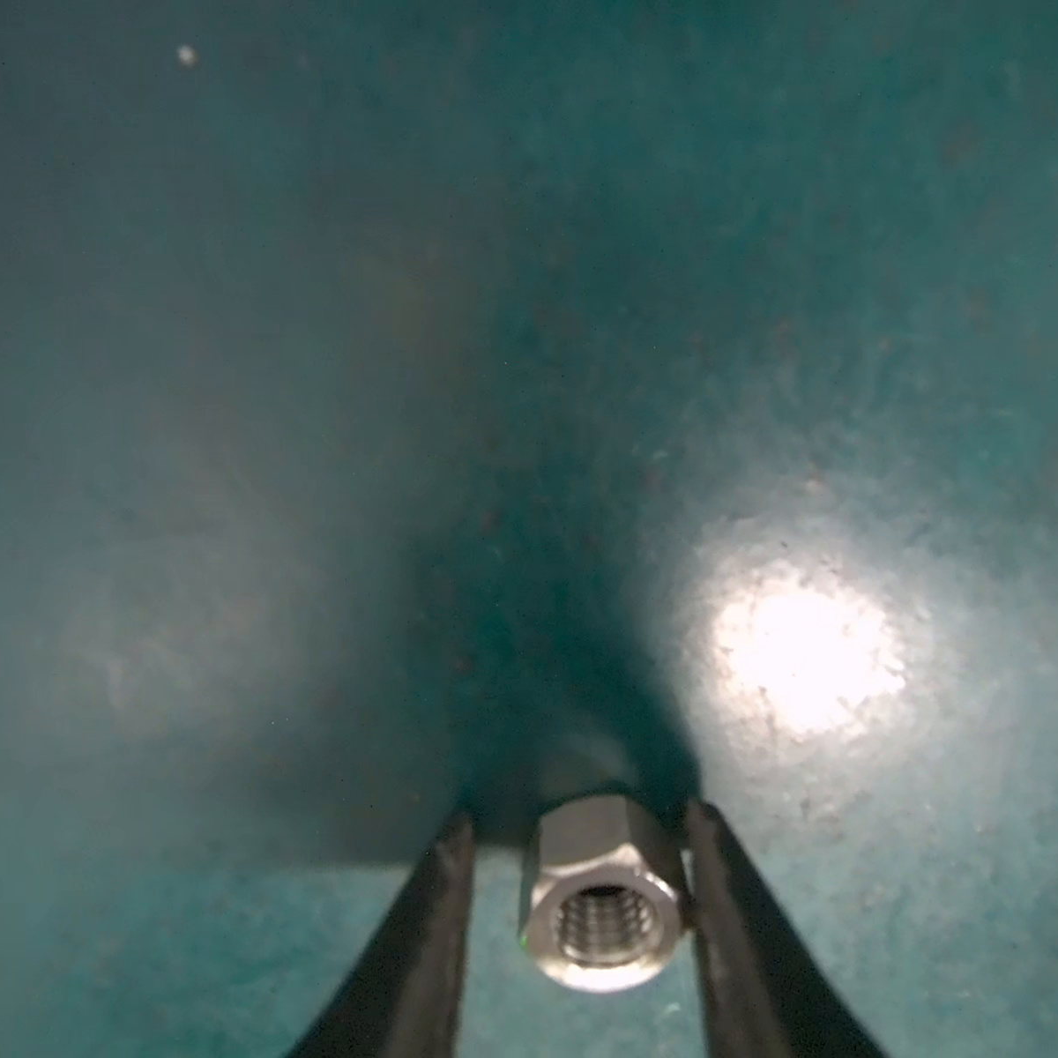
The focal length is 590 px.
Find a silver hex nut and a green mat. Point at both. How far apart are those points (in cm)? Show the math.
Silver hex nut: pixel (599, 902), depth ~ 9.2 cm
Green mat: pixel (110, 367), depth ~ 7.3 cm
Offset in the image plane ~ 9.6 cm
Depth offset = 9.2 - 7.3 = 1.9 cm
Straight-line distance = sqrt(offset in the image plane**2 + depth offset**2) = sqrt(9.6**2 + 1.9**2) = 9.8 cm
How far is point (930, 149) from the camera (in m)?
0.07
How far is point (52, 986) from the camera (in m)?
0.10
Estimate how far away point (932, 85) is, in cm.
6.8
